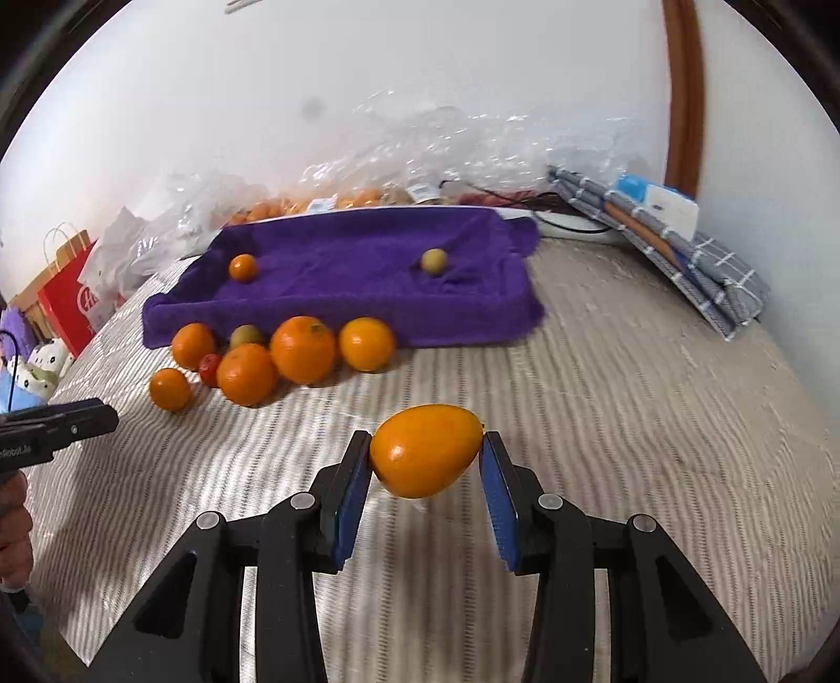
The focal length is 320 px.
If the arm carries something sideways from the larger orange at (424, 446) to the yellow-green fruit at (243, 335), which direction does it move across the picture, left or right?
Left.

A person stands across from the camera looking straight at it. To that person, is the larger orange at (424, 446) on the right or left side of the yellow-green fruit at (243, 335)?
Left.

